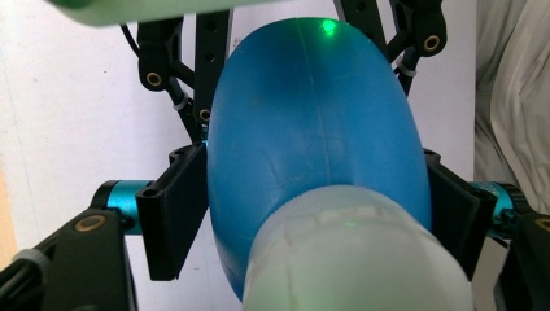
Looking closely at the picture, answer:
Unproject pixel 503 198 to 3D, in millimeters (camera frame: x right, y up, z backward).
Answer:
(64, -12, -78)

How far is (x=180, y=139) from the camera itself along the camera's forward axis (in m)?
0.293

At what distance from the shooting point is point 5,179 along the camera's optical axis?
297 mm

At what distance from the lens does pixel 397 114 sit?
0.074m

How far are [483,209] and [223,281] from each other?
296 mm

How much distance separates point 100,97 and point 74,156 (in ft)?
0.224

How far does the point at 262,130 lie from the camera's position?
6.9 centimetres

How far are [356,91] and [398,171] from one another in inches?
0.90

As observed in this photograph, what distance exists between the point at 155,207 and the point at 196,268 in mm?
269

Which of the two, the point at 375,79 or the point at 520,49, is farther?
the point at 520,49

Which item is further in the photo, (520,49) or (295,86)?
(520,49)

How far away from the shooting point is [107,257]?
0.056 m

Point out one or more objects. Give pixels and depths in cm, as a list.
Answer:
- bottle (311, 149): 6.6 cm

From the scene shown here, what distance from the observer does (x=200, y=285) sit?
31.4 centimetres

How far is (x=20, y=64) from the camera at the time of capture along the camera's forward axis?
0.282 m

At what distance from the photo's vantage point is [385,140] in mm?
71

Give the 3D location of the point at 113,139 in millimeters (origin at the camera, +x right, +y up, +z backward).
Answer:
(-169, 17, -293)

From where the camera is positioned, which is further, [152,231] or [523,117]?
[523,117]
